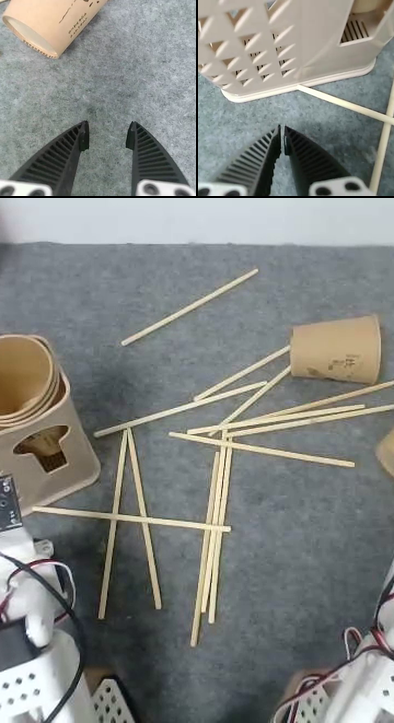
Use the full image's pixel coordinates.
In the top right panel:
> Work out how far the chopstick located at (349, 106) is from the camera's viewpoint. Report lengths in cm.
About 16.1 cm
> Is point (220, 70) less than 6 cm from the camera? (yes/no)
No
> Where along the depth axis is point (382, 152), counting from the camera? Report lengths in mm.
About 150 mm
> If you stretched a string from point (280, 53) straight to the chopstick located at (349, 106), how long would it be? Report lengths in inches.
About 3.1 in
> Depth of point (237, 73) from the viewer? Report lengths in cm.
About 13.4 cm
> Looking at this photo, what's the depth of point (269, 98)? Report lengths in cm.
About 16.9 cm
